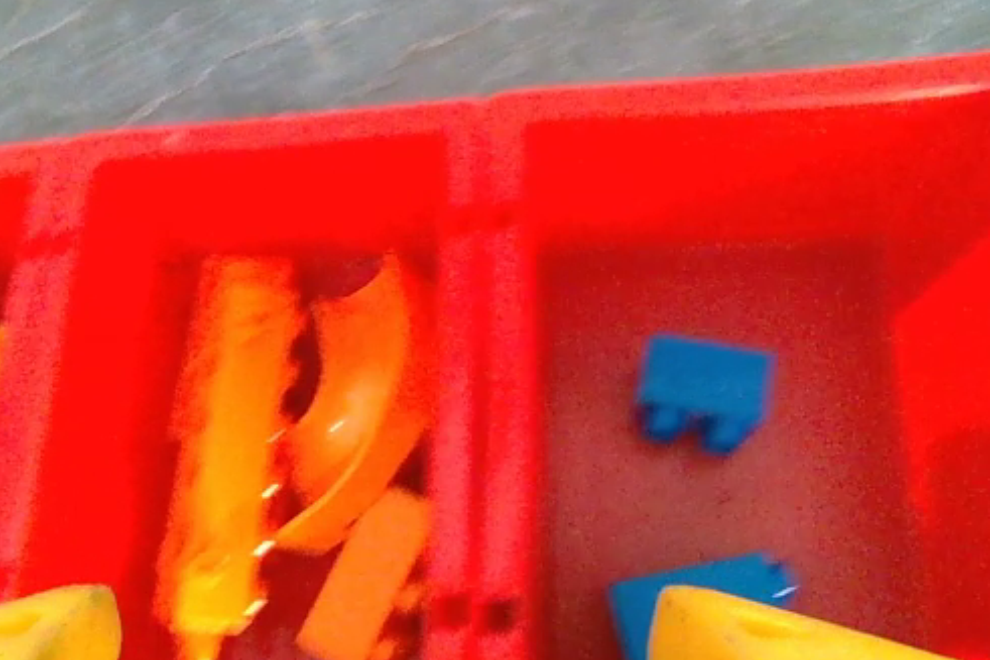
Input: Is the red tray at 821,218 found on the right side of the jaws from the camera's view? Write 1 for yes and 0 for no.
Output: 1
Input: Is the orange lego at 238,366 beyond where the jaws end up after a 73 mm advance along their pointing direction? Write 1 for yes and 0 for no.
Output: 1
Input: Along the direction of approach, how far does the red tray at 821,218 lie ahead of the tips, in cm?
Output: Estimated 14.8 cm.
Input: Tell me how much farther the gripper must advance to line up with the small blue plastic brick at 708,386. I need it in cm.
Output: Approximately 11.0 cm.
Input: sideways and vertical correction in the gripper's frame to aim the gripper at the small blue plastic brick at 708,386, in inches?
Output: The alignment correction needed for the small blue plastic brick at 708,386 in the gripper frame is 3.3 in to the right and 1.2 in down.
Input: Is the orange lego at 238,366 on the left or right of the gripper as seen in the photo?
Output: Should be left.
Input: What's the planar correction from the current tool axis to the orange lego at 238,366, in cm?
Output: To center the orange lego at 238,366 on the tool axis, the gripper moves 4.2 cm to the left and 3.6 cm down.
